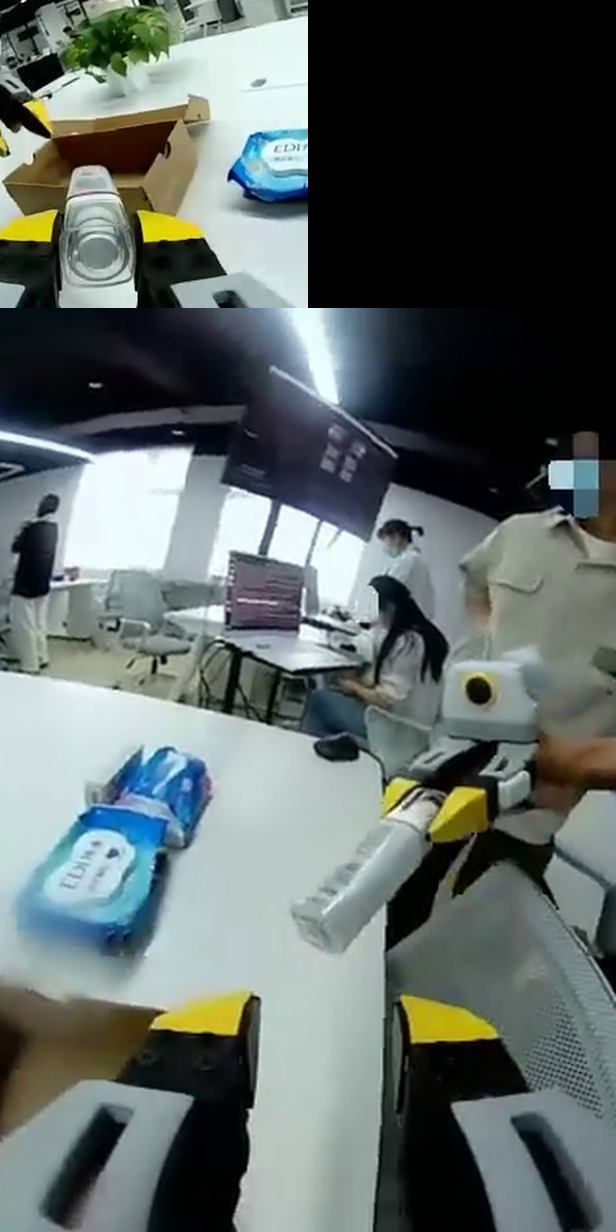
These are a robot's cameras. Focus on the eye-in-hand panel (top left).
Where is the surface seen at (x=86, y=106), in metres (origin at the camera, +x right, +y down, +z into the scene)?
(-0.253, -0.174, 0.996)

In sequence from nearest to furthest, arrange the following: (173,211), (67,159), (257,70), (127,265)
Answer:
(127,265) < (173,211) < (67,159) < (257,70)

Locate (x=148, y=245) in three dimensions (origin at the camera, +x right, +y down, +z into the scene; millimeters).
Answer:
(-1, 32, 92)

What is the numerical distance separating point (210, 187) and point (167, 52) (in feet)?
1.840

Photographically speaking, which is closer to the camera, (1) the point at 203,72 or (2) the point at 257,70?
(2) the point at 257,70

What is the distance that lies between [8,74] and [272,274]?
37.0 cm

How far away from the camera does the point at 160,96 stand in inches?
31.49

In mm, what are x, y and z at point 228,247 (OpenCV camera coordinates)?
(89, 110, 303)

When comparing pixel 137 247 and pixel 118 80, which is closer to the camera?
pixel 137 247

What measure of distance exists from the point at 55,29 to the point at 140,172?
16.735ft

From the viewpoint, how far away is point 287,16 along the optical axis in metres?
2.762

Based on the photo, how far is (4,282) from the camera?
6.4 centimetres

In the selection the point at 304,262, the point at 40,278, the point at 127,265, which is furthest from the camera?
the point at 304,262

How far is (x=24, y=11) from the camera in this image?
14.346 feet

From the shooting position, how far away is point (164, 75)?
3.147 ft

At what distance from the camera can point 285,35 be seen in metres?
0.811

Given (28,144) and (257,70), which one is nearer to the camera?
(257,70)

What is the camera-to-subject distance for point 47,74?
120.75 inches

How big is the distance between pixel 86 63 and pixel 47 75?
8.429ft

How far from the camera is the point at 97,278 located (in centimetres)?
9.4

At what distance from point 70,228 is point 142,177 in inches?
15.16

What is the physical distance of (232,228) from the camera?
1.060 ft
